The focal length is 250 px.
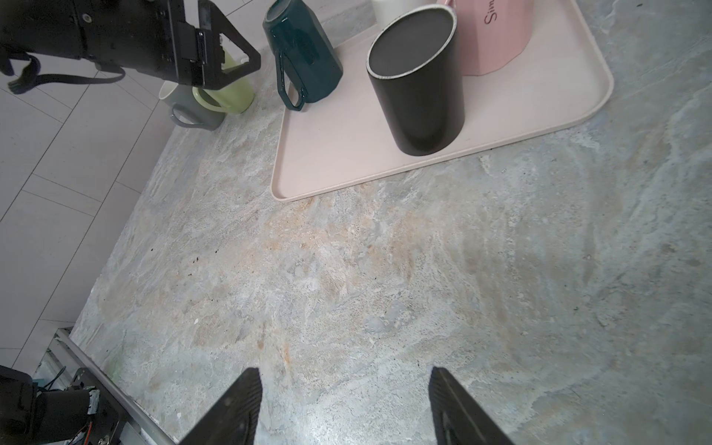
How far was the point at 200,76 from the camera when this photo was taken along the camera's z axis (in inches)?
10.87

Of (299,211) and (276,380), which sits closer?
(276,380)

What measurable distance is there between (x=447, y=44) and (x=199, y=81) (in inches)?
10.11

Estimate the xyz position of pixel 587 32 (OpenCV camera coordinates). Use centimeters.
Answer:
(24.6, -19.2, 25.2)

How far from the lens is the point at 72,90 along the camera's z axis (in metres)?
0.59

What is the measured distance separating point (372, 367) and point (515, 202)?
0.20 m

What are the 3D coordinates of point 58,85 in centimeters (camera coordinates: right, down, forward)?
(-66.0, -32.6, 57.6)

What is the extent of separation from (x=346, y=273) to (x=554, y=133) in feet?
0.80

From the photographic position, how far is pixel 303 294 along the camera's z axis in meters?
0.30

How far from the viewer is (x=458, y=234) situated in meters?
0.24

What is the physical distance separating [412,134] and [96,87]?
82.3 cm

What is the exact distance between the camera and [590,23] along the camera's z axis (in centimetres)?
25.6

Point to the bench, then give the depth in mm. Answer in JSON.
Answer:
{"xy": [346, 270], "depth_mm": 289}

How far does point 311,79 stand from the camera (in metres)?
0.40

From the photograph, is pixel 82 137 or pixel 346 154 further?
pixel 82 137

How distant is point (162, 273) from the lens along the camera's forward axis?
473mm

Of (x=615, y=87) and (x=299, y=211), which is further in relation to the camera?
(x=299, y=211)

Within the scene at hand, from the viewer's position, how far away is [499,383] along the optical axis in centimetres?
19.1
